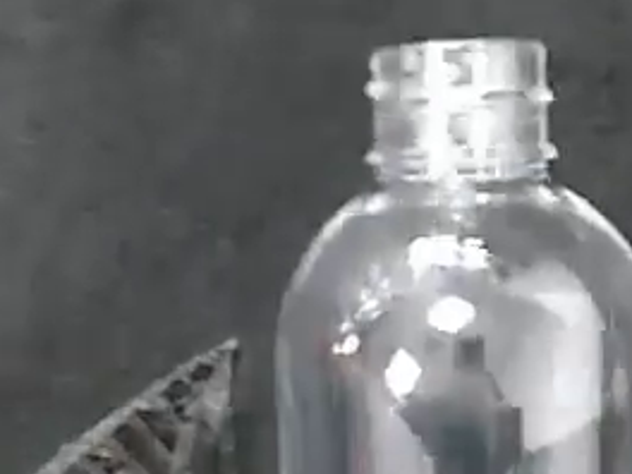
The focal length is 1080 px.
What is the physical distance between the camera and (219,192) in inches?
5.37

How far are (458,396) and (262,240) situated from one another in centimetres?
4.1

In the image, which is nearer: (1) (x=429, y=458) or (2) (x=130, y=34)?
(1) (x=429, y=458)

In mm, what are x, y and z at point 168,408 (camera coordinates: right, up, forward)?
(-15, -18, 112)

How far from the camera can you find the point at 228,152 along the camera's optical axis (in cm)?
13.5

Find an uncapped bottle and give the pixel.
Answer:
(468, 257)

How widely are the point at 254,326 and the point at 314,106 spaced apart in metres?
0.029

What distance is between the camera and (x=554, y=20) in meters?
0.124

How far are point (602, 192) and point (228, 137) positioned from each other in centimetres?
4.6

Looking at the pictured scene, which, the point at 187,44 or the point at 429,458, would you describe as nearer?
the point at 429,458

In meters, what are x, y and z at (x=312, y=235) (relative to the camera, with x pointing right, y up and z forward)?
(0.000, 0.000, 0.134)

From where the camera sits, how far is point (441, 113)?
0.116 meters

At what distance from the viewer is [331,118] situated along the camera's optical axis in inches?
5.18

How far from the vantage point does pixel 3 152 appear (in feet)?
0.466

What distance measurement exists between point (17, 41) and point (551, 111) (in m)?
0.067

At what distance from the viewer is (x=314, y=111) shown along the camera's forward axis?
0.132m

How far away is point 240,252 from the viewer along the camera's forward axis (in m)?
0.137
